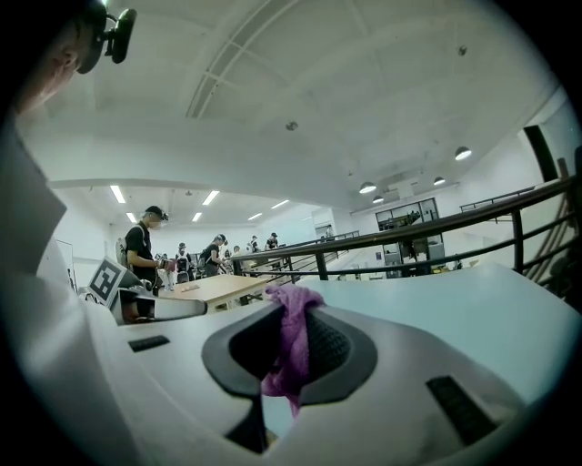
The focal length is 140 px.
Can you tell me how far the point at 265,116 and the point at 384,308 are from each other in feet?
10.106

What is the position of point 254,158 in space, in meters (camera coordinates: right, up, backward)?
(-0.751, 1.403, -2.476)

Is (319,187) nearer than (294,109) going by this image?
No

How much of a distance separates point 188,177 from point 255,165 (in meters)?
1.284

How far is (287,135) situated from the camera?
2.667m

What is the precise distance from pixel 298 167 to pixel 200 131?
2.373 meters

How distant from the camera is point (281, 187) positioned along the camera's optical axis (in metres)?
2.957

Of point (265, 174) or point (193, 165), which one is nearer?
point (193, 165)

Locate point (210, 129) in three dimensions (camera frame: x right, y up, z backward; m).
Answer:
(-1.410, 1.733, -1.851)

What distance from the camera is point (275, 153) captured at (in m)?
2.887

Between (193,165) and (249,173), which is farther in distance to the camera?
(249,173)

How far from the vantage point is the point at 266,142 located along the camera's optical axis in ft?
8.929

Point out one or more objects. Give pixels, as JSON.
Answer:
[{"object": "cloth", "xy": [294, 339]}]

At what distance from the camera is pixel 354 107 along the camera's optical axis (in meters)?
2.032

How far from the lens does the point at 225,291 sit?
3.435 feet

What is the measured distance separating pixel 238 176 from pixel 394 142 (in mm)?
4022

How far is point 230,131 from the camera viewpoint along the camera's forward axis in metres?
2.115

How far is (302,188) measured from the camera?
348.3 centimetres
